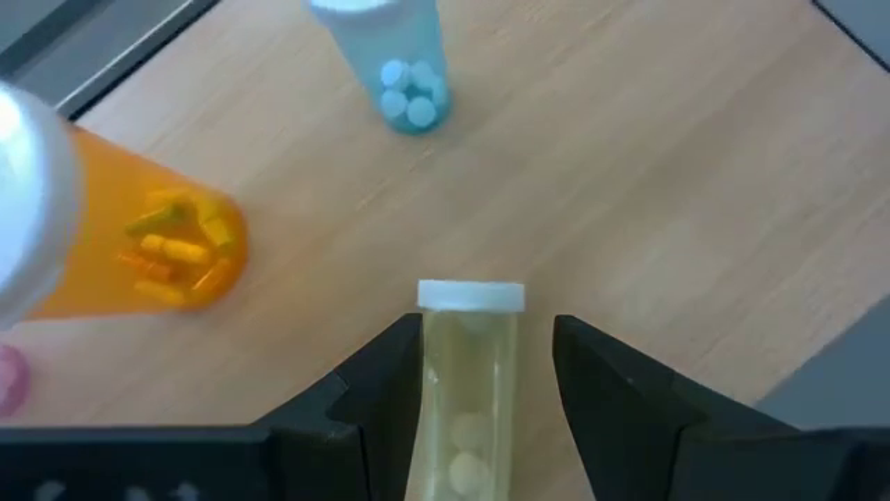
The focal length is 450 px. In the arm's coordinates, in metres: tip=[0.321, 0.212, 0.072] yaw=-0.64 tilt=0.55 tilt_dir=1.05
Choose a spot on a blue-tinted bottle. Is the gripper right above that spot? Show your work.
Blue-tinted bottle: at (397, 63)
Where the gripper would land: (490, 334)
Error right in the image ≈ -0.020 m
Error up in the image ≈ 0.060 m
Image right, in the arm's axes = (cos(yaw), sin(yaw)) = (cos(-0.64), sin(-0.64)) = (0.802, -0.597)
Image up, in the arm's axes = (-sin(yaw), cos(yaw)) = (0.597, 0.802)
Move = error right × image right + error up × image up = -0.020 × (0.802, -0.597) + 0.060 × (0.597, 0.802) = (0.020, 0.060) m
Goal = tip + move = (0.321, 0.212) + (0.020, 0.060) = (0.341, 0.272) m
Distance to move = √(0.020² + 0.060²) = 0.063 m
Lined up (within 0.02 m)? 0.063 ≥ 0.02, so no
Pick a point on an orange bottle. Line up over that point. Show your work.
Orange bottle: at (132, 251)
Where the gripper would land: (490, 334)
Error right in the image ≈ -0.079 m
Error up in the image ≈ 0.017 m
Image right, in the arm's axes = (cos(yaw), sin(yaw)) = (cos(-0.64), sin(-0.64)) = (0.802, -0.597)
Image up, in the arm's axes = (-sin(yaw), cos(yaw)) = (0.597, 0.802)
Move = error right × image right + error up × image up = -0.079 × (0.802, -0.597) + 0.017 × (0.597, 0.802) = (-0.053, 0.061) m
Goal = tip + move = (0.321, 0.212) + (-0.053, 0.061) = (0.268, 0.273) m
Distance to move = √((-0.053)² + 0.061²) = 0.081 m
Lined up before the move (within 0.02 m)? 0.081 ≥ 0.02, so no
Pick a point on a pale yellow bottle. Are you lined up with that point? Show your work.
Pale yellow bottle: at (465, 397)
Where the gripper would land: (490, 334)
Error right in the image ≈ -0.007 m
Error up in the image ≈ -0.018 m
Image right, in the arm's axes = (cos(yaw), sin(yaw)) = (cos(-0.64), sin(-0.64)) = (0.802, -0.597)
Image up, in the arm's axes = (-sin(yaw), cos(yaw)) = (0.597, 0.802)
Move = error right × image right + error up × image up = -0.007 × (0.802, -0.597) + (-0.018) × (0.597, 0.802) = (-0.016, -0.010) m
Goal = tip + move = (0.321, 0.212) + (-0.016, -0.010) = (0.305, 0.202) m
Distance to move = √((-0.016)² + (-0.010)²) = 0.019 m
Lined up (within 0.02 m)? 0.019 < 0.02, so yes
